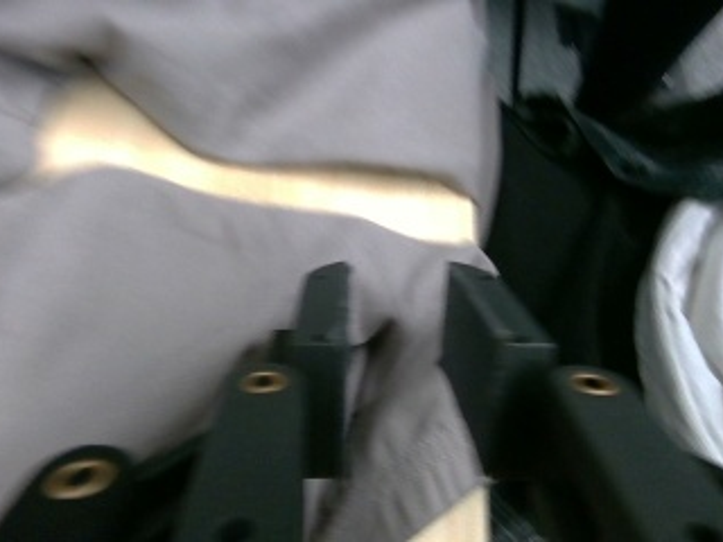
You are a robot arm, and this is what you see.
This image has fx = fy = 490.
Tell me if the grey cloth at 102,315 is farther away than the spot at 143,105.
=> no
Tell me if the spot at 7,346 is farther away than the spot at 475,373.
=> yes
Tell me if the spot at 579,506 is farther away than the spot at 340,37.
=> no
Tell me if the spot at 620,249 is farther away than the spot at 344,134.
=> yes
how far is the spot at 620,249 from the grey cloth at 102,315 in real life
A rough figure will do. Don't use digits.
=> twenty-seven centimetres
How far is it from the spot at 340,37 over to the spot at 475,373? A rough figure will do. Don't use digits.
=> twenty centimetres
